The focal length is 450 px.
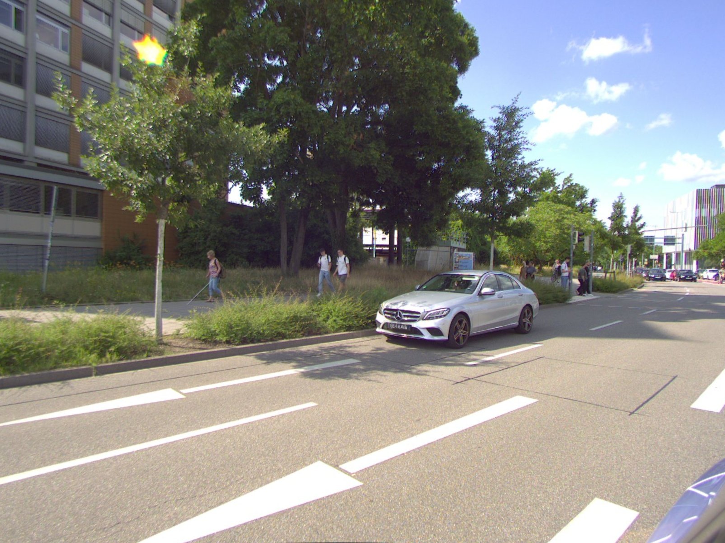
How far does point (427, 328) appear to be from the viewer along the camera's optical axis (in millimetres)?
8415

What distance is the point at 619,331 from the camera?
1087cm

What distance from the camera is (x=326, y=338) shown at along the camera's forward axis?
9.06 metres

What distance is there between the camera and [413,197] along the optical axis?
2033 cm

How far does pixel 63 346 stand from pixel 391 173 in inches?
573

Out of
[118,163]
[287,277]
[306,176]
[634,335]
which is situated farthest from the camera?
[287,277]

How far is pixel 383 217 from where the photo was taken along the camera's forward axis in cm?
2198

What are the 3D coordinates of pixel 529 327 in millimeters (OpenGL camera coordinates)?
(3845, -1252, -10616)

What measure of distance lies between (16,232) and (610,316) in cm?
2349

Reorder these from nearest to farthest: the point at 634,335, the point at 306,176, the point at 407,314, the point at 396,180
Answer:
1. the point at 407,314
2. the point at 634,335
3. the point at 306,176
4. the point at 396,180

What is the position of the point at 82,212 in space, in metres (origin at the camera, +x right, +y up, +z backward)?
(-13.99, 2.83, -21.79)

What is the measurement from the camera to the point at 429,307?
8488 millimetres

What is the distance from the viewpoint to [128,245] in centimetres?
2254

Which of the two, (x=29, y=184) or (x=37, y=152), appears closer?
(x=29, y=184)

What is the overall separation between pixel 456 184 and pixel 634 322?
9.66m

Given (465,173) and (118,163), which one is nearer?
(118,163)

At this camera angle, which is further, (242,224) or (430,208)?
(242,224)

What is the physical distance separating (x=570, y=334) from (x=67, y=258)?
21.8m

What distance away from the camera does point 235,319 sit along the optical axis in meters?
8.17

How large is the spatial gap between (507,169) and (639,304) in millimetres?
8613

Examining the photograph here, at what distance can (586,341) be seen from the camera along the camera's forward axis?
9.37 m

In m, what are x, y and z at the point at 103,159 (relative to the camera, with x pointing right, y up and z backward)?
(-3.69, 1.55, -6.24)

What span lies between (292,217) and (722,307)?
24803mm
